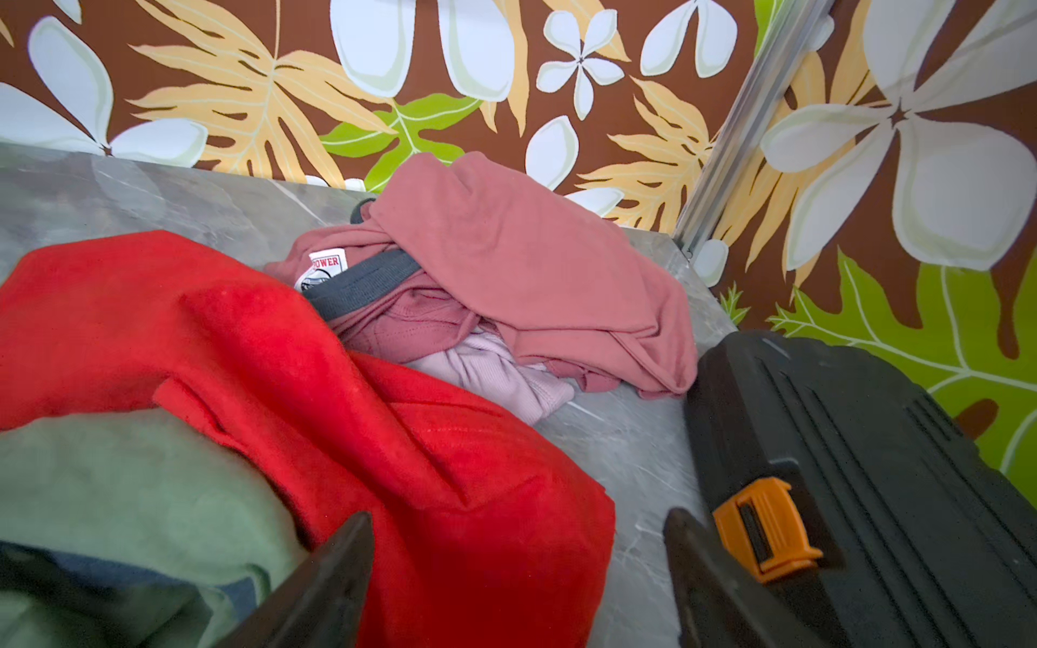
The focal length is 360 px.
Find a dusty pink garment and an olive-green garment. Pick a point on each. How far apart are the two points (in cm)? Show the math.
Dusty pink garment: pixel (541, 266), depth ≈ 25.4 cm
Olive-green garment: pixel (116, 487), depth ≈ 11.0 cm
Gap across the image ≈ 16.1 cm
Depth gap = 25.4 − 11.0 = 14.4 cm
Distance = √(gap across the image² + depth gap²) = √(16.1² + 14.4²) = 21.6 cm
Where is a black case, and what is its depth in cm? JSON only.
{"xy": [808, 412], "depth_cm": 19.9}
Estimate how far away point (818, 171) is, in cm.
36.2
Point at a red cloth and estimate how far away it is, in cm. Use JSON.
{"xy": [138, 320], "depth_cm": 14.2}
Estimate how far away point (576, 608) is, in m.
0.14
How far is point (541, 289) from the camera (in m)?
0.24
